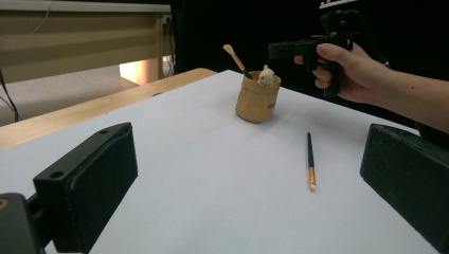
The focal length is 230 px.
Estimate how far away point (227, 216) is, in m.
0.252
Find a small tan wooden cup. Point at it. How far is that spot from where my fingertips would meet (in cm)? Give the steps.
Where the fingertips would meet: pixel (244, 131), depth ≈ 11.2 cm
Small tan wooden cup: pixel (257, 96), depth ≈ 41.3 cm
Ahead = object depth - fingertip depth = 41.3 - 11.2 = 30.1 cm
Right of the fingertips ≈ 5.0 cm
Down from the fingertips ≈ -5.6 cm
Total distance = sqrt(ahead^2 + right^2 + down^2) = sqrt(30.1^2 + 5.0^2 + (-5.6)^2) = 31.0 cm
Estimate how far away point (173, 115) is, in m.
0.425
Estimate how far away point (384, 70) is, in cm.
36.6
